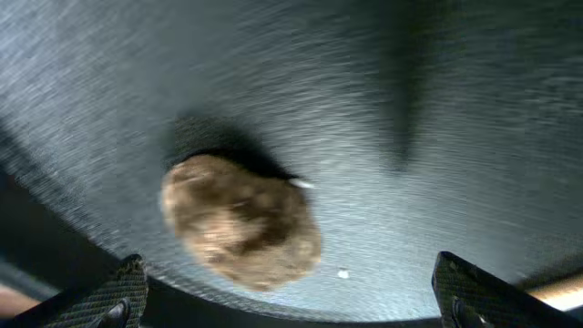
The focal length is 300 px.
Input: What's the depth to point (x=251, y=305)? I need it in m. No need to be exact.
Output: 0.16
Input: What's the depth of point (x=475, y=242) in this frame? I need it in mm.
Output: 138
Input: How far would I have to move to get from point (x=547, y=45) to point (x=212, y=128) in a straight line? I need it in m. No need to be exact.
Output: 0.09
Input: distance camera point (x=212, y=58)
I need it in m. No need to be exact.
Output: 0.07
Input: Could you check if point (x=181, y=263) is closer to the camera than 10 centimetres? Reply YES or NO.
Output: NO
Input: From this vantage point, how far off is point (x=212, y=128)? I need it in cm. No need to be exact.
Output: 8
